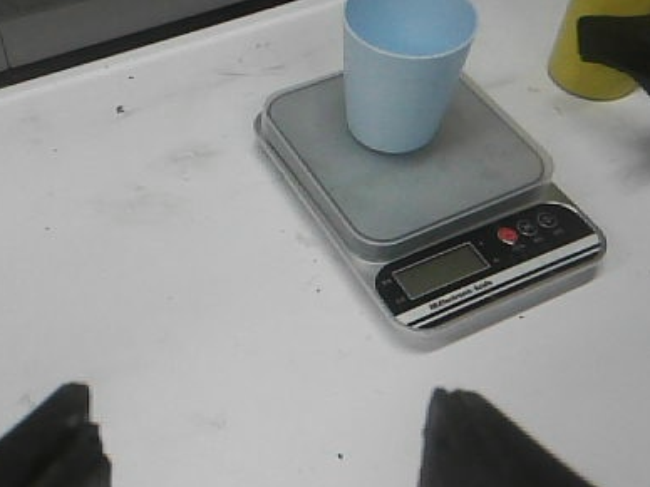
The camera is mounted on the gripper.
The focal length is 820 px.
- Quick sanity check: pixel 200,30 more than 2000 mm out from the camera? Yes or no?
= No
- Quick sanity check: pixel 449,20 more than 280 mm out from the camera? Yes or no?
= Yes
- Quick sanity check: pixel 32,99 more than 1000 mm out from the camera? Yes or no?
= No
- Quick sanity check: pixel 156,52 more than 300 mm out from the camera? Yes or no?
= Yes
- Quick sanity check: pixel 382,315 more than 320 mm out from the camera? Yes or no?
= Yes
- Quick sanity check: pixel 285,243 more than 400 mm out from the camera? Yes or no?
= Yes
